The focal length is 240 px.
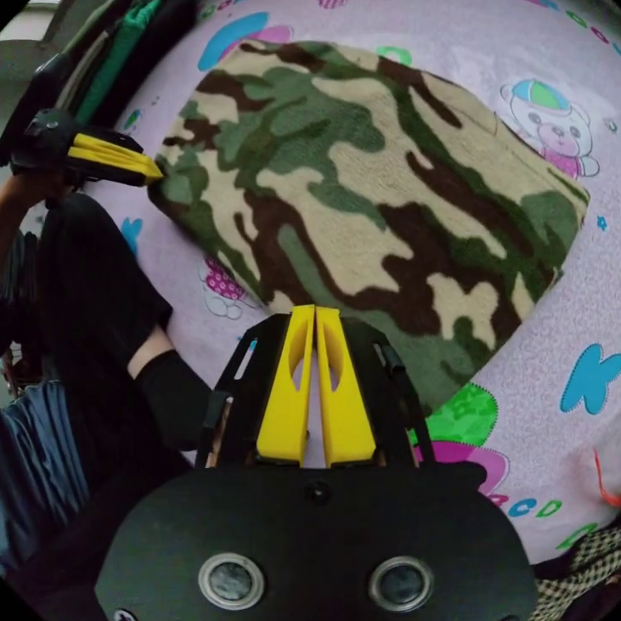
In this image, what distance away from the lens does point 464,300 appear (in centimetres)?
14.7

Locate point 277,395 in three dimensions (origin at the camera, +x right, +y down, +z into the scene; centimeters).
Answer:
(-1.1, 2.7, 7.4)

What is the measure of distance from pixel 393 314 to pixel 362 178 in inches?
4.20

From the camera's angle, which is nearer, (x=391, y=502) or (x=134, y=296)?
(x=391, y=502)

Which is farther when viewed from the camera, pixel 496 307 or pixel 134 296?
pixel 134 296

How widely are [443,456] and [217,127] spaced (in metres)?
0.42

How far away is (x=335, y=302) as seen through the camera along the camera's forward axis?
185 mm

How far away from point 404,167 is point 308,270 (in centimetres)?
11.0

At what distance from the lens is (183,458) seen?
362 millimetres

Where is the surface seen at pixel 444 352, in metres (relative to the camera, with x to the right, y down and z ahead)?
(0.098, 0.032, 0.156)

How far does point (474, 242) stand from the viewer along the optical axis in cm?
13.8

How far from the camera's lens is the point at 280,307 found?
0.672ft

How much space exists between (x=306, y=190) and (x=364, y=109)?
0.09 meters

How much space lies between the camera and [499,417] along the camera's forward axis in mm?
167

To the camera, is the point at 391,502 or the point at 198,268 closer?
the point at 391,502

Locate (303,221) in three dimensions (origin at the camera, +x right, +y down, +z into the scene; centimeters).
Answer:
(-0.6, -7.2, 18.5)

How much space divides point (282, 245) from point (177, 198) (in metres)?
0.15

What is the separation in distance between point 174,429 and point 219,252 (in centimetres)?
21.8

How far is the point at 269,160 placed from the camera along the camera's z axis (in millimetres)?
187

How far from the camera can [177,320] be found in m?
0.31

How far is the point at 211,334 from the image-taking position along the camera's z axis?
0.28 metres

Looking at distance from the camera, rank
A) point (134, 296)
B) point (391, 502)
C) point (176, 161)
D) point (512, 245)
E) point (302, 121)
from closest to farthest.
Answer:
1. point (391, 502)
2. point (512, 245)
3. point (302, 121)
4. point (176, 161)
5. point (134, 296)

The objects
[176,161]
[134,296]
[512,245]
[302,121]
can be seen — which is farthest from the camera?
[134,296]
